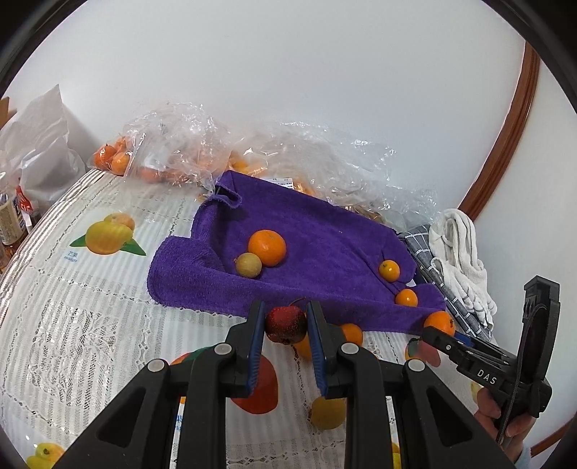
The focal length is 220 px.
<question>Please report the distance between the lens and the point at (214, 203). Measure in centimeters.</question>
<answer>22.2</answer>
<question>How far does the point at (230, 280) lie from the point of view of this shot, in centimeters?</question>
<answer>15.9</answer>
<question>dist the point at (346, 150) to the point at (361, 134), in centimeters?</question>
<answer>7.6</answer>
<question>distance from camera to the point at (405, 349), in centimeters?</question>
<answer>22.4</answer>
<question>What's the depth to the point at (200, 198), in centimeters?</question>
<answer>28.5</answer>
<question>Give the depth of the point at (457, 232) relative to the camera. Measure in centimeters.</question>
<answer>38.6</answer>
